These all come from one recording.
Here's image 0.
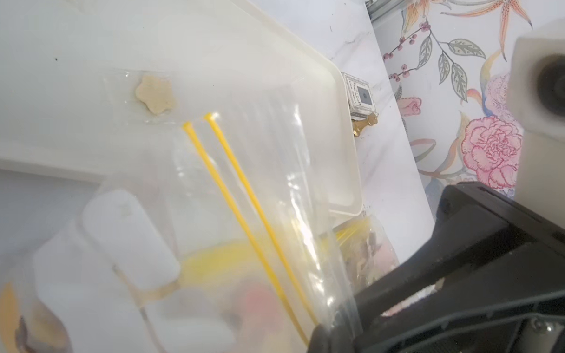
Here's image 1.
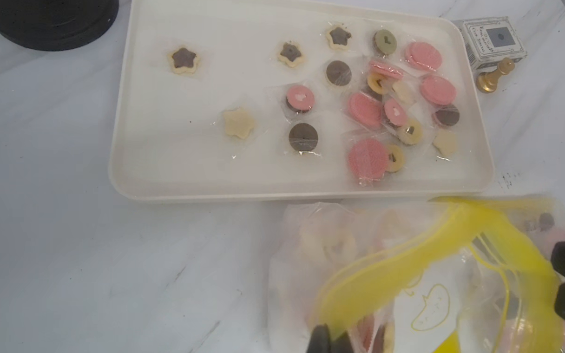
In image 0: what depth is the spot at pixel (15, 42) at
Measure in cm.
21.9
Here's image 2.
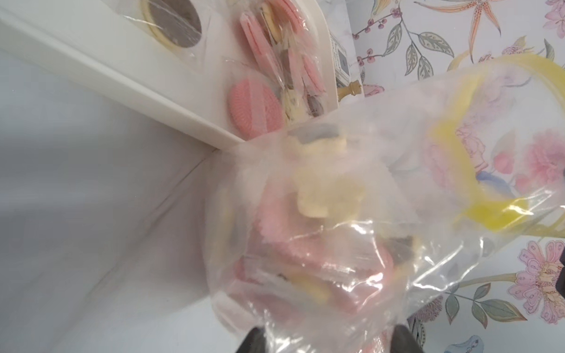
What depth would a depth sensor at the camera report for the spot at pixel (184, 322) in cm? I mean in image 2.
15.9
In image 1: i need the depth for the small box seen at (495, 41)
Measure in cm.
38.9
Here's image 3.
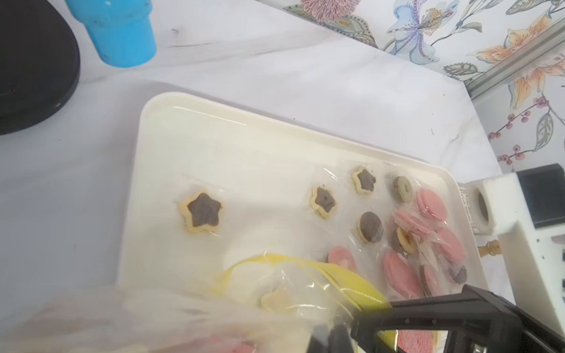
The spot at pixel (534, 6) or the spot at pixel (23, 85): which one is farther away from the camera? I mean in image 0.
spot at pixel (534, 6)
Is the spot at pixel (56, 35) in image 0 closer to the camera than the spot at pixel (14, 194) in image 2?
No.
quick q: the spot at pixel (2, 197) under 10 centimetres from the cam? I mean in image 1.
No.
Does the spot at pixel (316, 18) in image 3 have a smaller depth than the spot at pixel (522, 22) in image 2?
Yes.
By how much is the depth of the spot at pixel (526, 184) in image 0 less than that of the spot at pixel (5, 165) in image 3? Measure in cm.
8.6
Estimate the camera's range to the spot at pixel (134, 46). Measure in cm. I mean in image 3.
15.0
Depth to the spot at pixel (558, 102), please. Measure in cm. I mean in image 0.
8.4
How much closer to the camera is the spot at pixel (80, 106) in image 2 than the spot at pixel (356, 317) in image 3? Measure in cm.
5.0
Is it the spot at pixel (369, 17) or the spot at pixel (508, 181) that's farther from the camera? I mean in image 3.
spot at pixel (369, 17)
